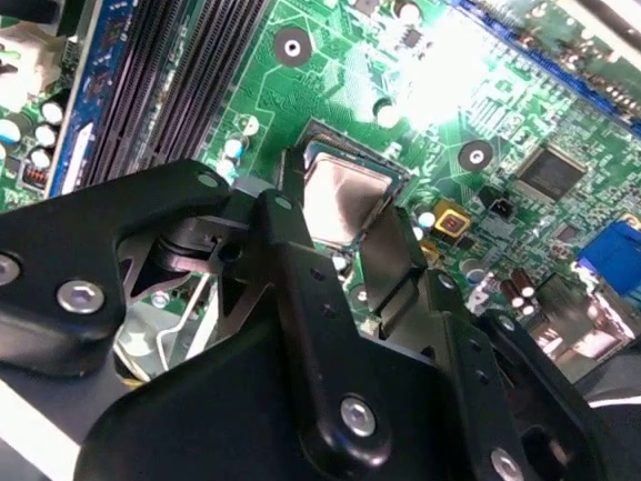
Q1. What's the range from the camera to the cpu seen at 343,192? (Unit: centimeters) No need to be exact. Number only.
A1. 16

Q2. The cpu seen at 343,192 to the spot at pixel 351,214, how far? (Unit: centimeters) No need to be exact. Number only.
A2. 1

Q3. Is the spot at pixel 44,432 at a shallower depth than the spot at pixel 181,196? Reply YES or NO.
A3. YES

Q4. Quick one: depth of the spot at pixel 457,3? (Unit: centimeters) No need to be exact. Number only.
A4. 12

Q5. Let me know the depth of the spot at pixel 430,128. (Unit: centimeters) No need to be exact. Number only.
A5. 15

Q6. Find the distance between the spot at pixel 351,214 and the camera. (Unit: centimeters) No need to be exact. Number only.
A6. 16

